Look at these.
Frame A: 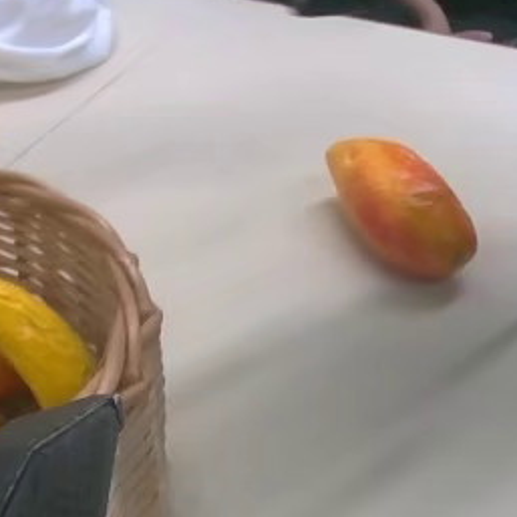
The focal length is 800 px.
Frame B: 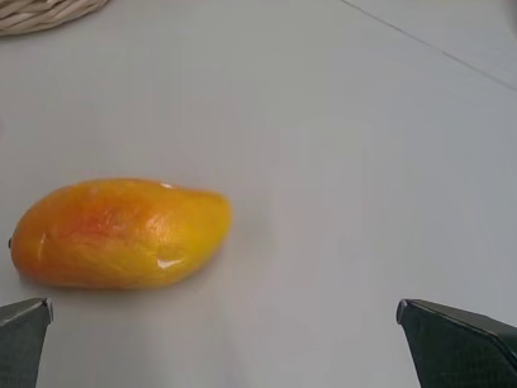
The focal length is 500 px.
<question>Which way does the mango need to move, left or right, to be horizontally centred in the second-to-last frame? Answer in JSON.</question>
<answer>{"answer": "left"}</answer>
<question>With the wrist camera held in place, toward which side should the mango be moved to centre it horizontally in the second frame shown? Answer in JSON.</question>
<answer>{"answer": "right"}</answer>
